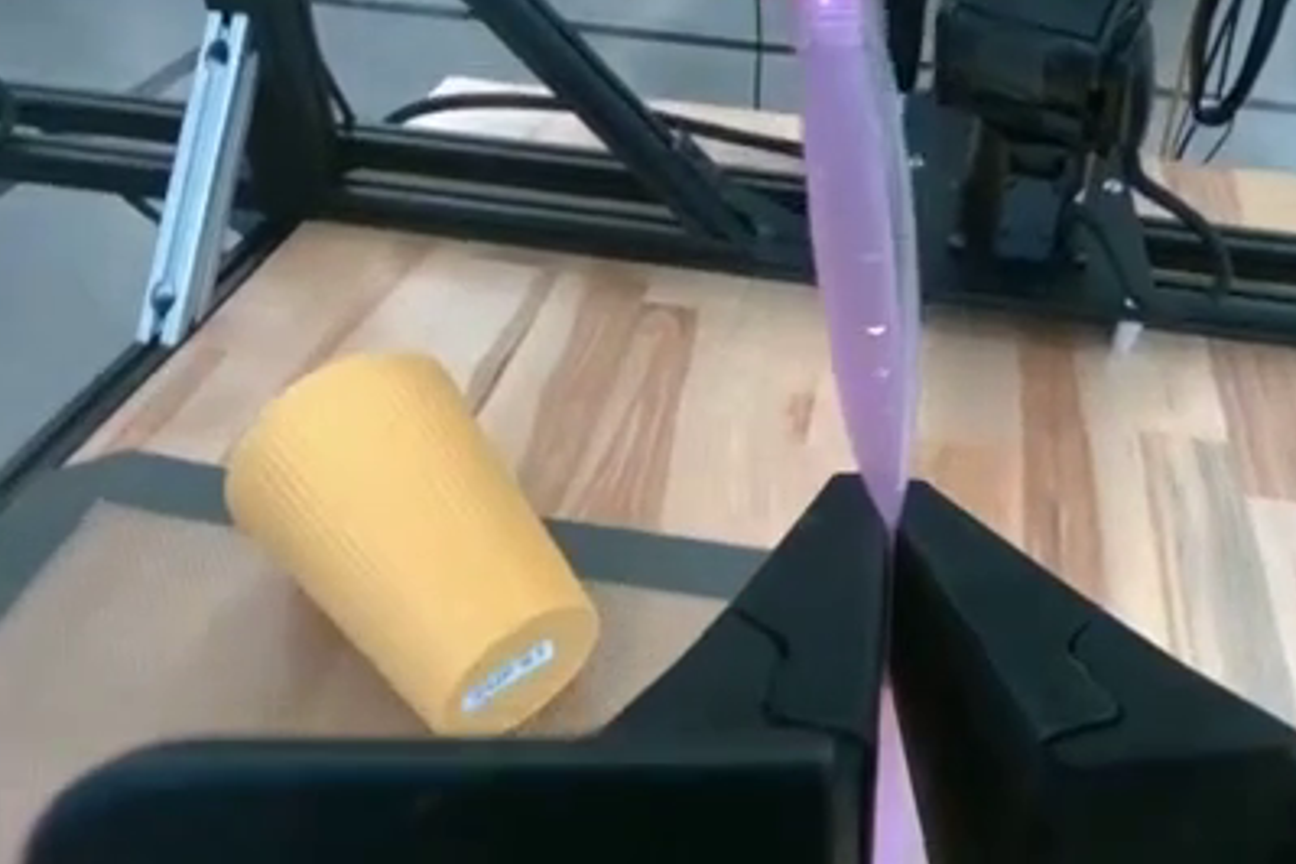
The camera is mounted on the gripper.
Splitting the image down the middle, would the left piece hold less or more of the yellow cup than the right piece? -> More
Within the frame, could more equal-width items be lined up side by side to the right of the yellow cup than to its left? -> Yes
